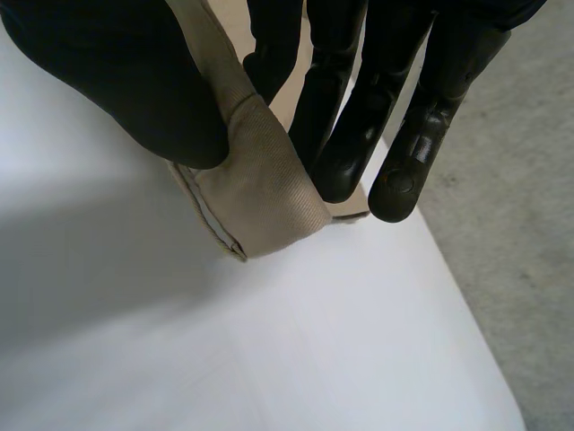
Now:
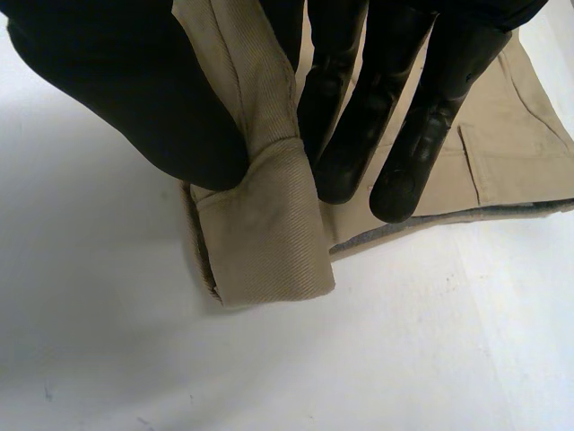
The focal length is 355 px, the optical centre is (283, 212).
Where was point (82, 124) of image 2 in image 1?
out of view
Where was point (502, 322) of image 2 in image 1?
[282, 383]
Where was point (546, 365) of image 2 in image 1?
[334, 409]
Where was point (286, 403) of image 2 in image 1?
out of view
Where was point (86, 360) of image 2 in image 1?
out of view
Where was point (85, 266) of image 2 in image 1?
out of view
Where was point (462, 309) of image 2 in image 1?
[230, 387]
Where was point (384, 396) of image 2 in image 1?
out of view
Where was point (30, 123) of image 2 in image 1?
out of view
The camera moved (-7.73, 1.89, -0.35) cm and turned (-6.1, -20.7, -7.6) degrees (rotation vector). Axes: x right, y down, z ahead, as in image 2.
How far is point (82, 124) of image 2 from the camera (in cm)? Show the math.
Same point in image 1: out of view, so can't triangulate
Depth: about 13.3 cm
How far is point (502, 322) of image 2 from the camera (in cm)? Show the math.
Same point in image 1: (282, 383)
Lens distortion: small
With the camera's turn undone = (282, 383) rotated by (6.1, 20.7, 7.6) degrees = (391, 353)
Disparity in x = 391 - 502 = -111 px
Pixels from centre = 391 - 283 = 108 px
Depth = (focal length * move right - pixels from centre * move ahead) / disparity = (355 * (-7.73) - 108 * (-0.35)) / (-111) = (-2744.15 - (-37.8)) / (-111) = -2706.35 / (-111) = 24.4 cm
